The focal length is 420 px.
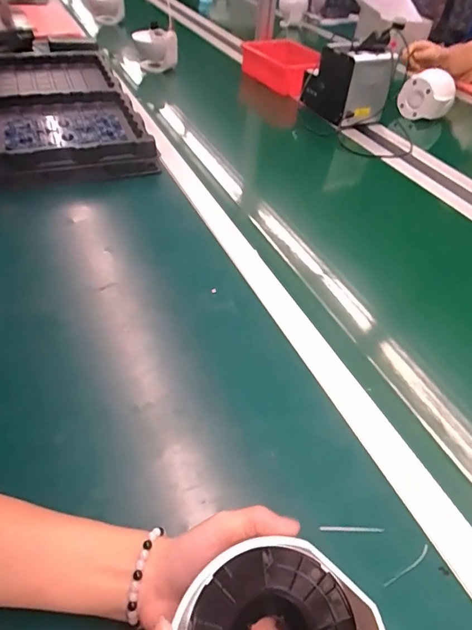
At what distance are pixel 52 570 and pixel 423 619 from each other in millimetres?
264

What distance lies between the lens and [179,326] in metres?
0.506

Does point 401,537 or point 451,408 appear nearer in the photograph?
point 401,537

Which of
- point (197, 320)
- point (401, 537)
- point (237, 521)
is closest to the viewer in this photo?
point (237, 521)

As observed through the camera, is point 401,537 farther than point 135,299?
No

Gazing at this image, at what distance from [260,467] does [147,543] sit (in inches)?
5.33

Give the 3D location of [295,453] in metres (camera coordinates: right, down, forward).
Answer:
(0.056, 0.130, 0.394)

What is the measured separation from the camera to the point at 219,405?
42.8 cm

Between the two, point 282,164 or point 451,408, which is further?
point 282,164

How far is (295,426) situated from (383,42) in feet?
3.219

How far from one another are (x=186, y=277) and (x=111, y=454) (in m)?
0.261

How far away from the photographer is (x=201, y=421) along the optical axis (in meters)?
0.413

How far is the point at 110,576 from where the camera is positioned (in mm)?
265

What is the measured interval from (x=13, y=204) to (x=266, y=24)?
1.177m

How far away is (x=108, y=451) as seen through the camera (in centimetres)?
37.8

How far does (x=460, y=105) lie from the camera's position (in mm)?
1573

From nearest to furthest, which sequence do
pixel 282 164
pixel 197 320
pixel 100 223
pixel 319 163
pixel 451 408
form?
pixel 451 408 → pixel 197 320 → pixel 100 223 → pixel 319 163 → pixel 282 164

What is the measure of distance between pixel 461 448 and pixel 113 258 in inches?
18.62

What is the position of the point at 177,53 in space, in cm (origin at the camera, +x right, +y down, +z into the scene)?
(-19.6, -87.1, 140.1)

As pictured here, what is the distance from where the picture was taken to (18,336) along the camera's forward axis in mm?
466

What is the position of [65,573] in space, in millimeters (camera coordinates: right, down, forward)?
(-109, 166, 270)

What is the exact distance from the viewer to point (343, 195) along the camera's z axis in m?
1.105

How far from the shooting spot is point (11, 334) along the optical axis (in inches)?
18.32
